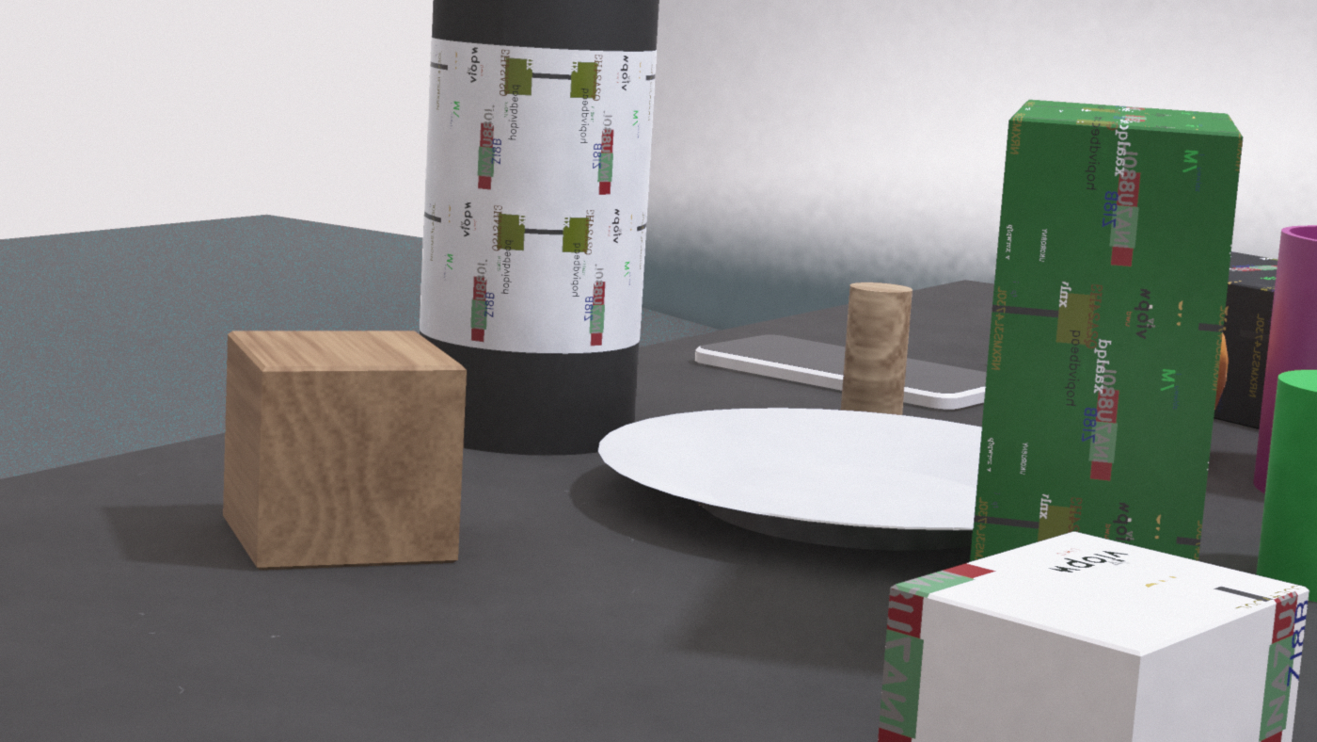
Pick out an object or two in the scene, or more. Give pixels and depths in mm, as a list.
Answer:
- box (1106,326): 612 mm
- cylinder (876,347): 923 mm

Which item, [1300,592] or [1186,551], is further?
[1186,551]

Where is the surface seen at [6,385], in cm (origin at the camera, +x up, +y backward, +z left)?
(-2.7, -424.8, 122.5)

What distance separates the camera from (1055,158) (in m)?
0.61

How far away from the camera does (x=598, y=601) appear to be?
2.236ft

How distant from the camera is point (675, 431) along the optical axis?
2.823 feet

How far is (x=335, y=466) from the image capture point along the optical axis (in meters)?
0.69

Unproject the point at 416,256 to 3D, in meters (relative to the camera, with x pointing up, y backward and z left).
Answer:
(0.318, -6.294, 0.674)

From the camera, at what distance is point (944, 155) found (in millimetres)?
4687

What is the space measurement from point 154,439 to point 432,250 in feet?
10.19

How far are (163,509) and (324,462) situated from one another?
0.09 meters

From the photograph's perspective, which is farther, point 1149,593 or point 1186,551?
point 1186,551

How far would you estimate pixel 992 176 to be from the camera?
15.003 ft

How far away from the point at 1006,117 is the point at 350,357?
3.94 meters

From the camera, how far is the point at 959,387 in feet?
3.35

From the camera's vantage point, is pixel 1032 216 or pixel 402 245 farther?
pixel 402 245

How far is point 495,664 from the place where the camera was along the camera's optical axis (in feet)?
2.02

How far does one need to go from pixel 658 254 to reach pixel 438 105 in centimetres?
469.9
